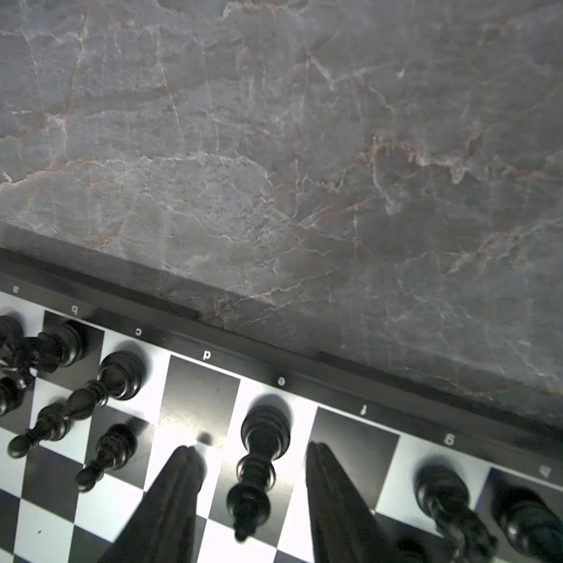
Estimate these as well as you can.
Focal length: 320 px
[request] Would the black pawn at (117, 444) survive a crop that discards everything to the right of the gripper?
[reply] yes
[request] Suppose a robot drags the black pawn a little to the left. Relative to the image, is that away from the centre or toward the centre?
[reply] away from the centre
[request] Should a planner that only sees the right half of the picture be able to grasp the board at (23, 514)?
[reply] no
